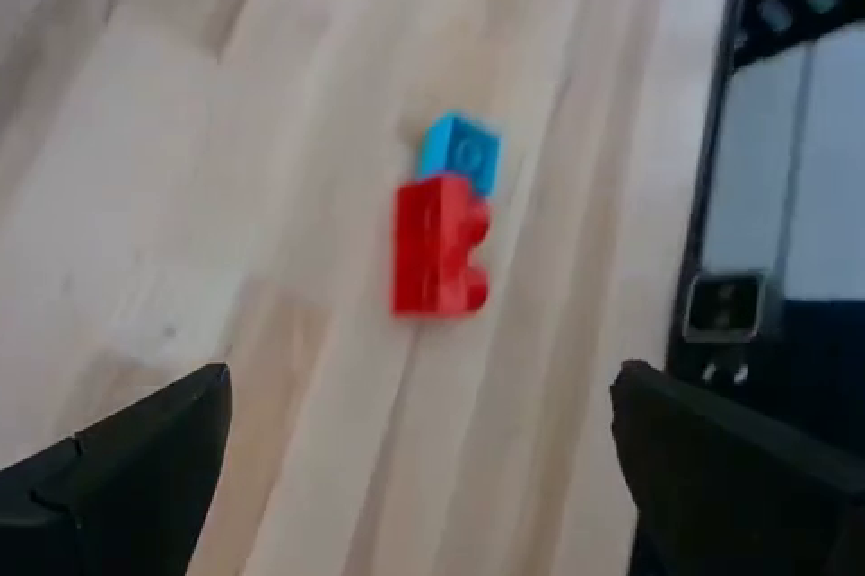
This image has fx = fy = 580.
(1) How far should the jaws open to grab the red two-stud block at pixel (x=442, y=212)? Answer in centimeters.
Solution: 3.7 cm
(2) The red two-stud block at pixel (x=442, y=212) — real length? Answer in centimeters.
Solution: That's around 6.2 cm.
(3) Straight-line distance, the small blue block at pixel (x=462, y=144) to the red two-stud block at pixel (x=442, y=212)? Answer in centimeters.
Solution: Roughly 4.2 cm in a straight line.
